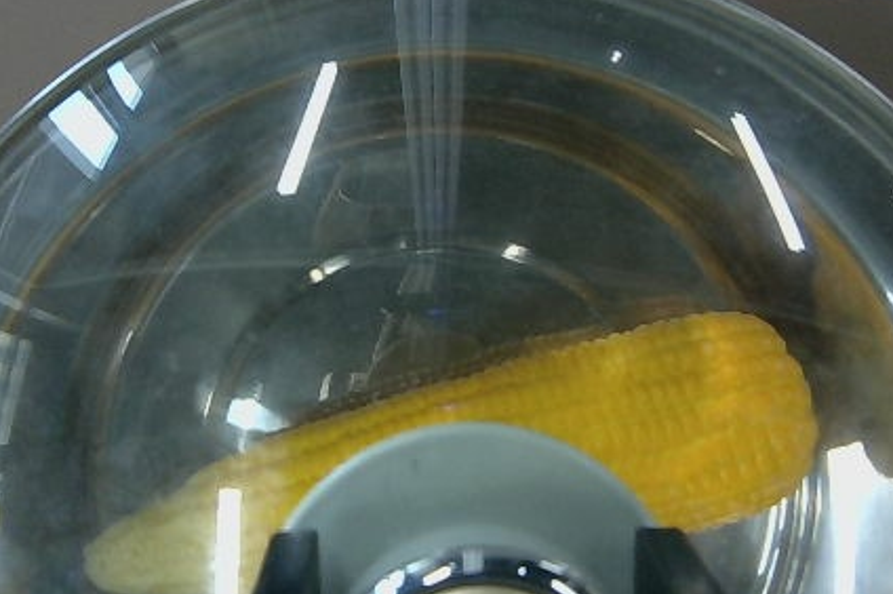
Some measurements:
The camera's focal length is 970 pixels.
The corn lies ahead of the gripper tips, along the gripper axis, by 6 cm.
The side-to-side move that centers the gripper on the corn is 5 cm right.
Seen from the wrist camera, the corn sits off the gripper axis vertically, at 1 cm up.
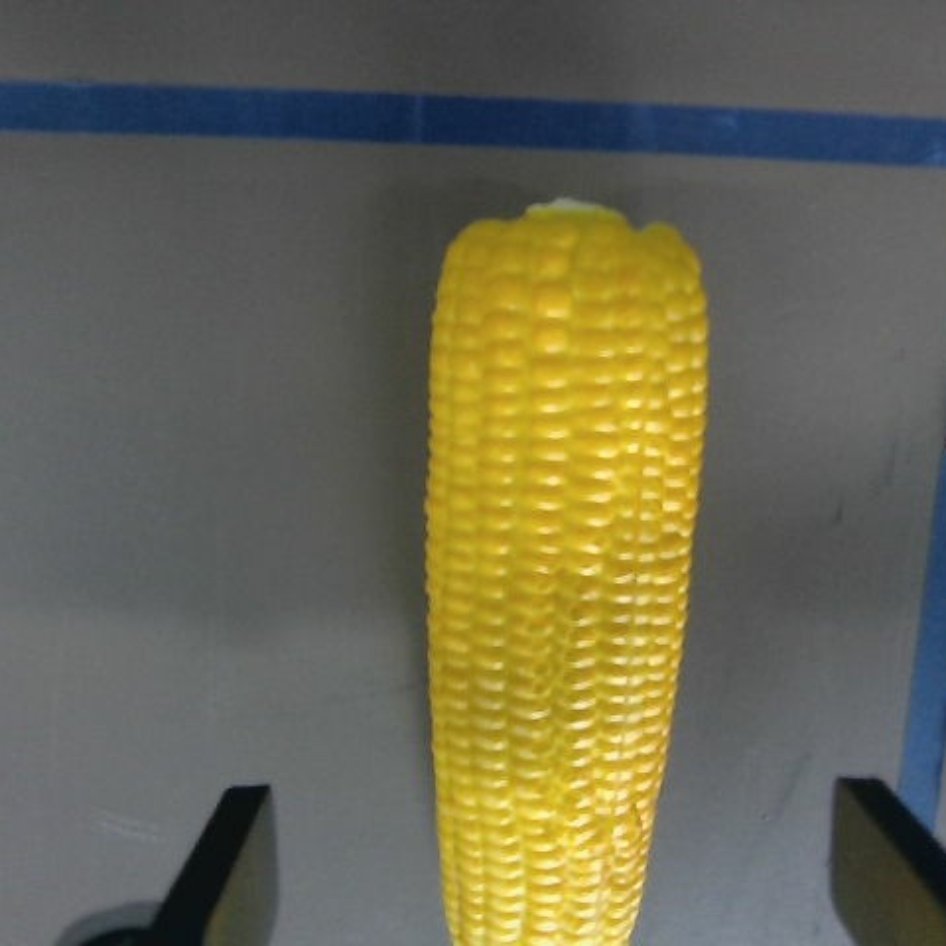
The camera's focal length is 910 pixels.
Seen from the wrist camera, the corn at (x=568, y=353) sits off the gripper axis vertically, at 8 cm up.
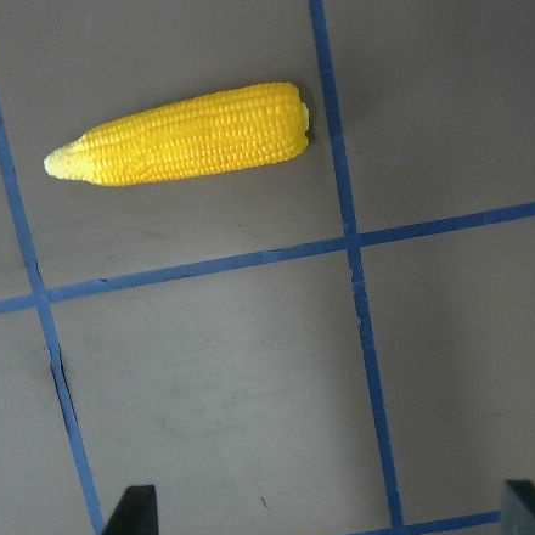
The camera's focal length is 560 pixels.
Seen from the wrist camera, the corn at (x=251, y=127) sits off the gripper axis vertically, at 14 cm up.
